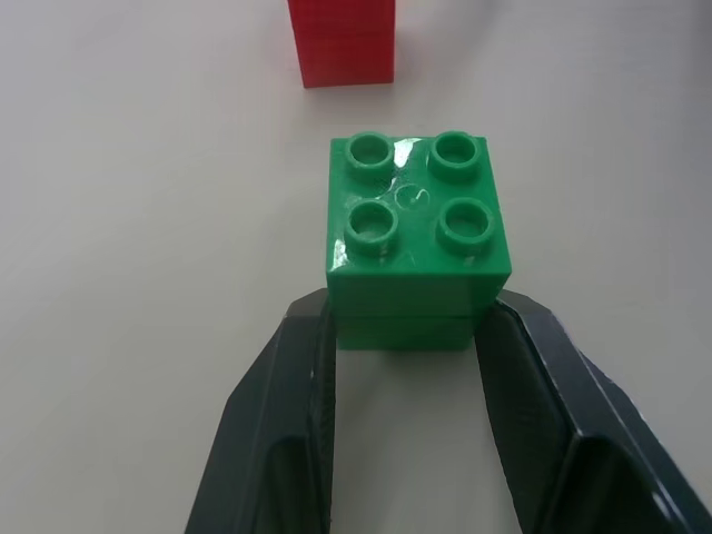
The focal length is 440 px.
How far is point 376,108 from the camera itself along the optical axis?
14.2 centimetres

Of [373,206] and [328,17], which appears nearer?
[373,206]

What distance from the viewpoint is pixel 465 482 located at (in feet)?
0.273

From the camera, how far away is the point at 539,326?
0.245 ft

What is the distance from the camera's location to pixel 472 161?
0.082 m

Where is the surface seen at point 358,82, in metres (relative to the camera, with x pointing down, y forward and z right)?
(-0.063, 0.148, 0.001)

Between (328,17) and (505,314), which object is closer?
(505,314)

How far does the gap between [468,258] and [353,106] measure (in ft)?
0.288

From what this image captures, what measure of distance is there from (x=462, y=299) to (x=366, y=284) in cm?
1.9

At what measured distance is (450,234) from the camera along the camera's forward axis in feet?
0.239

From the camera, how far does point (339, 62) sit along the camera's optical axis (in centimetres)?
14.2

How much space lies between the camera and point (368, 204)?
7.9cm

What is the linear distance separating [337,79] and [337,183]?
0.075 metres

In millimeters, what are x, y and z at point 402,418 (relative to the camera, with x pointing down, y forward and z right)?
(31, 90, 10)

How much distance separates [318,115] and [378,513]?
11.3 centimetres

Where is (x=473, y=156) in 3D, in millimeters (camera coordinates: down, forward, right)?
(-21, 83, 22)

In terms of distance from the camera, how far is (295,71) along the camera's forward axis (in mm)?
150

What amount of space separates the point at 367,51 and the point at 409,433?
0.115m

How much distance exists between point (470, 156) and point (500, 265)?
0.026 metres

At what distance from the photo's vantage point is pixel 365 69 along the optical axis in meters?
0.144

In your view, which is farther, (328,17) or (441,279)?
(328,17)
